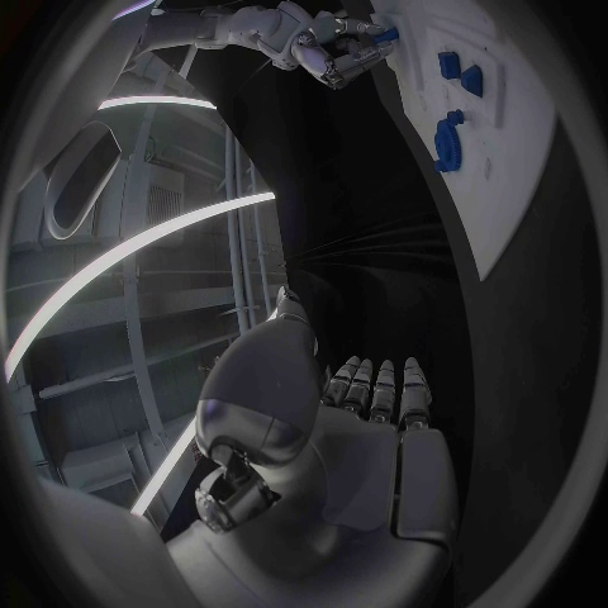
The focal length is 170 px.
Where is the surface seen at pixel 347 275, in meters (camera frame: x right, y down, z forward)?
(0.269, -0.155, 1.114)

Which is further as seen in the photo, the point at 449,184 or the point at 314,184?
the point at 314,184

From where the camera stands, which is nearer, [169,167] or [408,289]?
[408,289]

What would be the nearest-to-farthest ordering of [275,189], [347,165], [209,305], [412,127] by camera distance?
[412,127] < [347,165] < [275,189] < [209,305]

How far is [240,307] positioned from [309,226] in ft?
4.13

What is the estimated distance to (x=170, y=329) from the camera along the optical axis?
1.68 metres

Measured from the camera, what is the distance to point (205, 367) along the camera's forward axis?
2.04 meters

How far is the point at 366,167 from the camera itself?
94.5cm

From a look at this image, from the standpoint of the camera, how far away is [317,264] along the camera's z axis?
136.9 cm

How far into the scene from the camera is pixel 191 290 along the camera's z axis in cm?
184.6

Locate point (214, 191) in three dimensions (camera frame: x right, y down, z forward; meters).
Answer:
(-1.354, -1.334, 2.143)

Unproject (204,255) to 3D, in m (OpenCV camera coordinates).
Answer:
(-1.372, -0.535, 2.064)

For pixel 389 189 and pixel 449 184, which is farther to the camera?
pixel 389 189

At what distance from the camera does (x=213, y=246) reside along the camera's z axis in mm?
2159

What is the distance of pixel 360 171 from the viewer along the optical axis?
982 millimetres

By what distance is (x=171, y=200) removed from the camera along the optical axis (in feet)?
5.46

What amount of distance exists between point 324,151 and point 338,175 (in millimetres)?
173

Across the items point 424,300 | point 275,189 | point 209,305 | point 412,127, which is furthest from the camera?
point 209,305

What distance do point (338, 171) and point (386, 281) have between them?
0.70m

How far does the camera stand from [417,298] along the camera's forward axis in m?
0.74

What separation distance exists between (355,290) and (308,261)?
55.8 cm

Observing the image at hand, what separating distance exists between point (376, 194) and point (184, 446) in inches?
84.08

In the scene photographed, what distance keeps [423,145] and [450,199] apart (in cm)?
12.3
